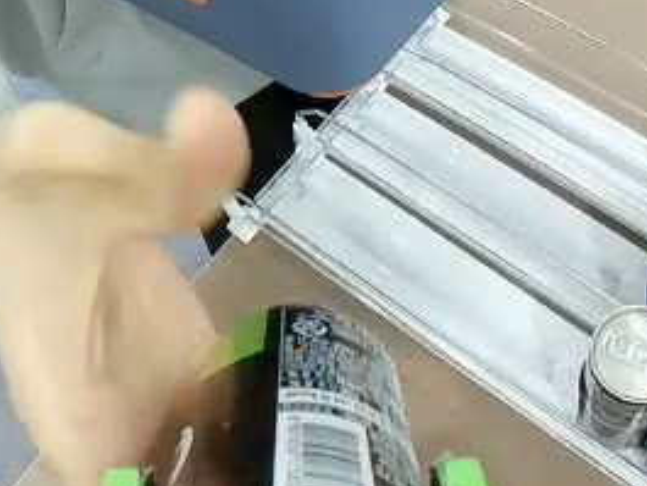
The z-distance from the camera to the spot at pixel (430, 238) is sixty centimetres.
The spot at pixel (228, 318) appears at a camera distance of sixty-one centimetres.
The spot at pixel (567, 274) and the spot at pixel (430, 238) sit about ten centimetres from each other.
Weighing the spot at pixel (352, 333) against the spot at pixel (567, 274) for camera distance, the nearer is the spot at pixel (352, 333).
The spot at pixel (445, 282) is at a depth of fifty-nine centimetres.
